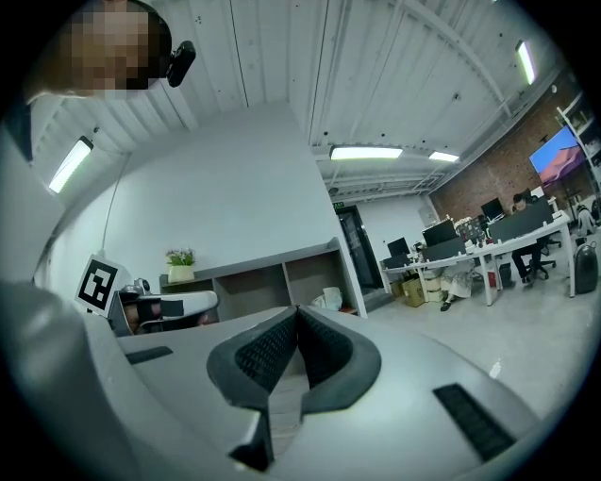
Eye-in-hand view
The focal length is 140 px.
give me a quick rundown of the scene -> A wrist-type view of an office with a white ribbed ceiling, strip lights and a pale glossy floor. There's a low grey shelf unit with a potted plant on top, and a black-and-white square marker on the left. On the right, people sit at desks with monitors near a brick wall.
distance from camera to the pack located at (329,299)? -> It's 23.3 inches away.
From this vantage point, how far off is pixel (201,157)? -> Estimated at 34.5 inches.
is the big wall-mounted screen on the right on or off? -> On
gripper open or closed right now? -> Closed, or nearly so, with the tips together
